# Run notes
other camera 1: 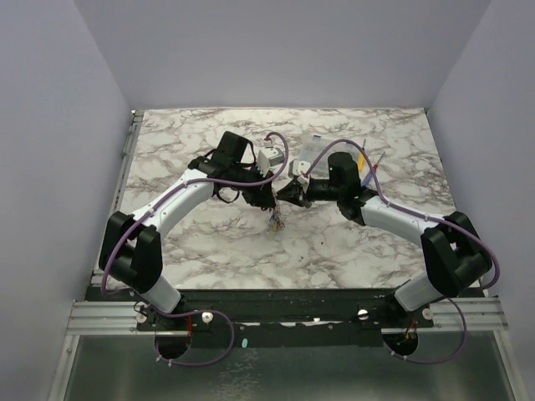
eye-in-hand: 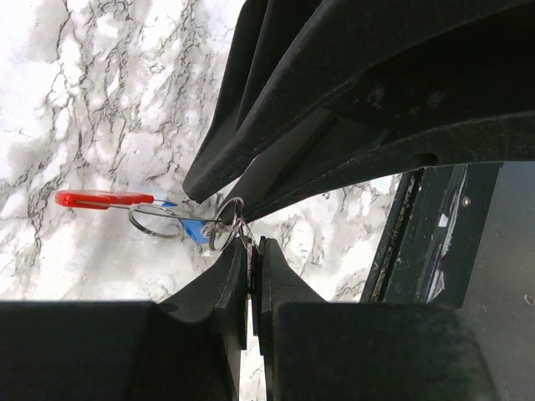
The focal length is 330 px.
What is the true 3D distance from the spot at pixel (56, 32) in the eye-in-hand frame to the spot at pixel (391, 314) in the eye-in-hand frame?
30.4 cm
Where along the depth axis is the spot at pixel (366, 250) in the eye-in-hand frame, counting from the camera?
35.5 cm
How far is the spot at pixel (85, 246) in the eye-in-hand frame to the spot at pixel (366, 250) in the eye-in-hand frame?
26.8 cm
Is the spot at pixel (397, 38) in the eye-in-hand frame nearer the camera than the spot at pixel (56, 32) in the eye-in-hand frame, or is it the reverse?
the spot at pixel (397, 38) in the eye-in-hand frame
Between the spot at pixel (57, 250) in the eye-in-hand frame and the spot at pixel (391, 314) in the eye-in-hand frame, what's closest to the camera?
the spot at pixel (391, 314) in the eye-in-hand frame
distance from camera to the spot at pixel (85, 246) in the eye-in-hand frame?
25.0 cm
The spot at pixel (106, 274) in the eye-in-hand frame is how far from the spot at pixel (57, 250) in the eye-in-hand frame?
3.8 cm
